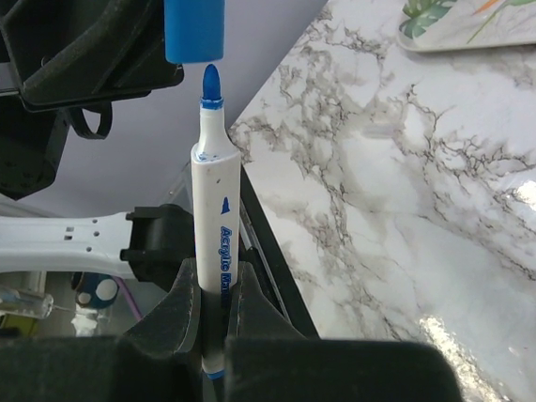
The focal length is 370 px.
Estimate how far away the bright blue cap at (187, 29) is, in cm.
7.5
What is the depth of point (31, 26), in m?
0.113
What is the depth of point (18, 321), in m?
1.905
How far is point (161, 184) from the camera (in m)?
0.733
